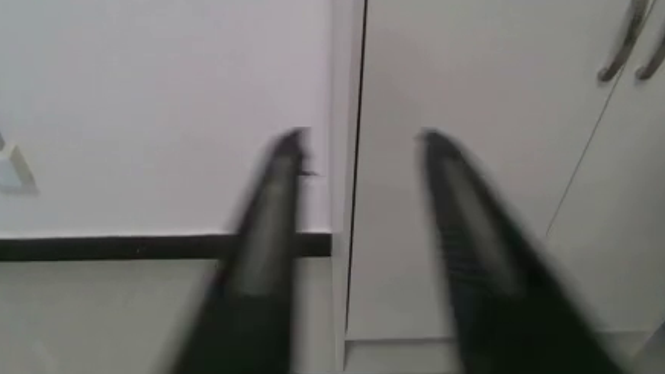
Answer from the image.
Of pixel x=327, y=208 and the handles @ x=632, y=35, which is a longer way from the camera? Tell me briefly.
Pixel x=327, y=208 is more distant.
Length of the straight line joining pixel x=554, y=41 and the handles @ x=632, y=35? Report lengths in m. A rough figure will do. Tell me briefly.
Close to 0.07 m.
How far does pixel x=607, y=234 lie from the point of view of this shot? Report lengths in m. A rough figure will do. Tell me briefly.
It's 0.71 m away.
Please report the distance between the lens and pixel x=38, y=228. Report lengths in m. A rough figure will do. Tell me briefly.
The depth is 1.07 m.
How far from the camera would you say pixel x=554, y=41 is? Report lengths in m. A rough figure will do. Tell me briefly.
I'd say 0.48 m.
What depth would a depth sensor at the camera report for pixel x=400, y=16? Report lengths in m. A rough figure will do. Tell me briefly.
I'd estimate 0.45 m.
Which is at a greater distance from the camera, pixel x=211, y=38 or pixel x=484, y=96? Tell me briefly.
Pixel x=211, y=38 lies farther out.
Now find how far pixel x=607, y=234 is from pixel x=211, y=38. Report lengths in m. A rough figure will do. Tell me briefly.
Roughly 0.67 m in a straight line.
